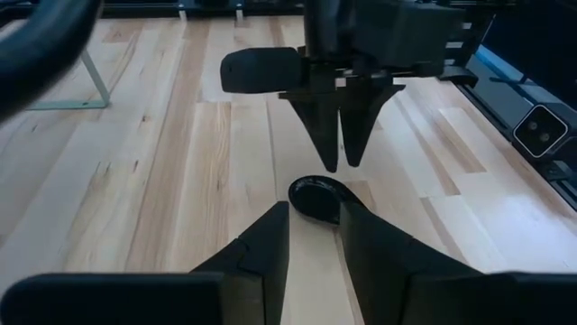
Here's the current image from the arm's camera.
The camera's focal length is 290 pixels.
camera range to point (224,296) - 3.6 centimetres
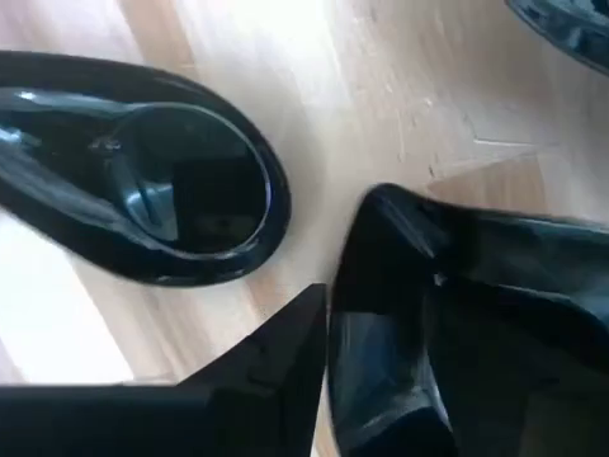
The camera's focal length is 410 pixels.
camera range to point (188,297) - 11.9 centimetres
